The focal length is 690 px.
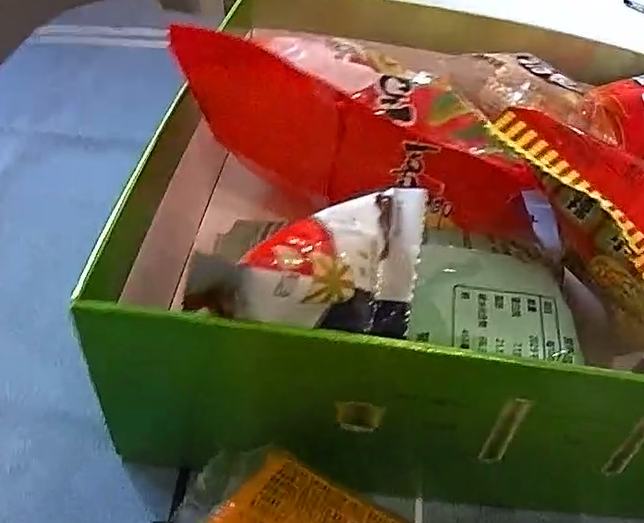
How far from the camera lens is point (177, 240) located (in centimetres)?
23.8

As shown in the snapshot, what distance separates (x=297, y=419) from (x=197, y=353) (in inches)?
1.29

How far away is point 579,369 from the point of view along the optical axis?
0.151 metres

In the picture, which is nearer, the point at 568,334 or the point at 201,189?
the point at 568,334

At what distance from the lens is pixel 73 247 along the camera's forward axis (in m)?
0.265

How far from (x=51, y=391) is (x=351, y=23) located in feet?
0.670

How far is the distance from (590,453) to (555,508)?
1.29 inches

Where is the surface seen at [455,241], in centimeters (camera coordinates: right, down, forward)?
(4.0, -0.6, 20.9)

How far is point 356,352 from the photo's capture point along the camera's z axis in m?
0.155

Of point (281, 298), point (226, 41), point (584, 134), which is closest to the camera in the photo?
point (281, 298)

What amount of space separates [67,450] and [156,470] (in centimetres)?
3.0

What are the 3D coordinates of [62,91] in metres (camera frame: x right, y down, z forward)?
(-0.141, -0.096, 0.351)

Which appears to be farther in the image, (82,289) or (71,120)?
(71,120)

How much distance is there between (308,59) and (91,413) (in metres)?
0.131

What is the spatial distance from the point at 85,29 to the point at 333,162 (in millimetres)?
266

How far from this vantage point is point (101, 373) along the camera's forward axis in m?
0.172

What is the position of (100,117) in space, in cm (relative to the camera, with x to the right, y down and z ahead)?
(-11.2, -7.5, 33.3)

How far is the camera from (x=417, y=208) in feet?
0.598

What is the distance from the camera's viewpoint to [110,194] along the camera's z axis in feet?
0.950

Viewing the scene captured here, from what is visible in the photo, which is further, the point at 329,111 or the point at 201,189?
the point at 201,189

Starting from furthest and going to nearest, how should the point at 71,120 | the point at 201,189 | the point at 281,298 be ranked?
the point at 71,120
the point at 201,189
the point at 281,298

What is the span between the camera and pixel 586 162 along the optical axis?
0.173 meters

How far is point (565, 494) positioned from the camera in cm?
18.7
